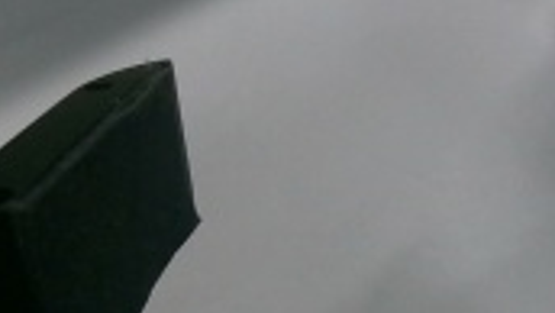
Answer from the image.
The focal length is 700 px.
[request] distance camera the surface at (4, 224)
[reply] Its depth is about 73 mm.
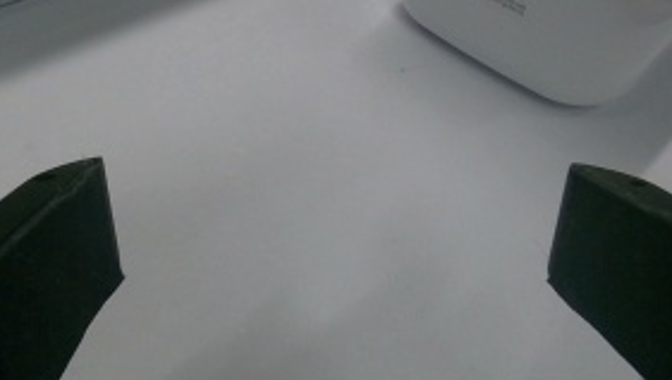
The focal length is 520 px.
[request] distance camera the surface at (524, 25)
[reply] Its depth is about 199 mm.
